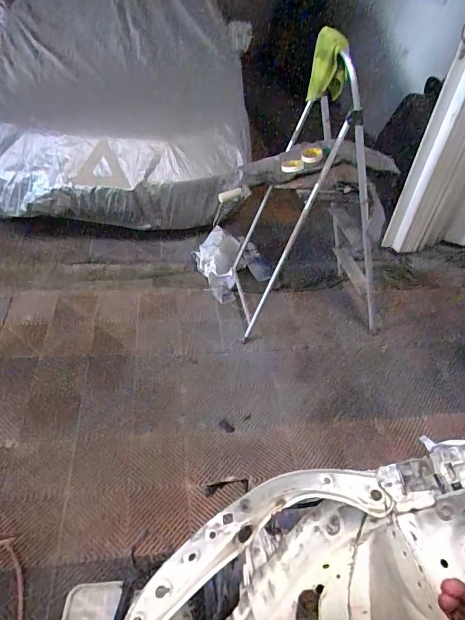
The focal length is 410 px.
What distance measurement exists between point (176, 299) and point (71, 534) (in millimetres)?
1133

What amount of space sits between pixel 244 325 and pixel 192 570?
1.49m

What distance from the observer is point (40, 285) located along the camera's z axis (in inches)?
90.41

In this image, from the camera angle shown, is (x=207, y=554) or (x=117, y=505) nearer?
(x=207, y=554)

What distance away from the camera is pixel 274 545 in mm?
683

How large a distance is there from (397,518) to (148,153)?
1980 mm

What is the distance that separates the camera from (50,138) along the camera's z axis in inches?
75.53

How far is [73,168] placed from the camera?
1984mm

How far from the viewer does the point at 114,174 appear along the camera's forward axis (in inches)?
76.28

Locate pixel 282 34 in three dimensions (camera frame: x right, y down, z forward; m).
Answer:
(0.195, -1.083, 1.602)

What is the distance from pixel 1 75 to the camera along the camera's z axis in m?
2.06

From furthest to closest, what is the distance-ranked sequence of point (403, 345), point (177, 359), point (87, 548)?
point (403, 345), point (177, 359), point (87, 548)

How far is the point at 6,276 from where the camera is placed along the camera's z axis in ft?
7.65

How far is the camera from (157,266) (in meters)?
2.33

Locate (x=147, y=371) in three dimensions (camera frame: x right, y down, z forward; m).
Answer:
(-0.364, 0.262, 1.743)

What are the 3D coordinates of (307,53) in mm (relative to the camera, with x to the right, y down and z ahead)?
(320, -1091, 1732)

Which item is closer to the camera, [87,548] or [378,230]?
[87,548]

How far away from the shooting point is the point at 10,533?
4.180 ft

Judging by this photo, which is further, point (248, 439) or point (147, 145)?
point (147, 145)

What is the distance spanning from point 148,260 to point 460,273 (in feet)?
6.10

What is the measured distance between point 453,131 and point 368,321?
1066 mm

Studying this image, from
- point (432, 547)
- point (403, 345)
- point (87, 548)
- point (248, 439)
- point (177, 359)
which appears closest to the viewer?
point (432, 547)

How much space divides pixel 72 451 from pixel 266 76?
1.88 metres
